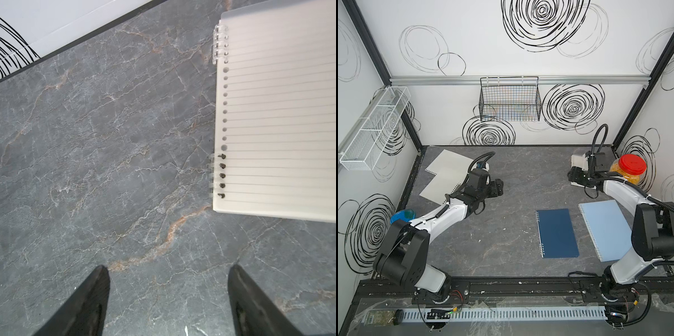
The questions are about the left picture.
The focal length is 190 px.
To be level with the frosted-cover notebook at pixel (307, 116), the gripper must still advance 12.1 cm.
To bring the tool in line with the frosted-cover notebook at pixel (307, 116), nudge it right.
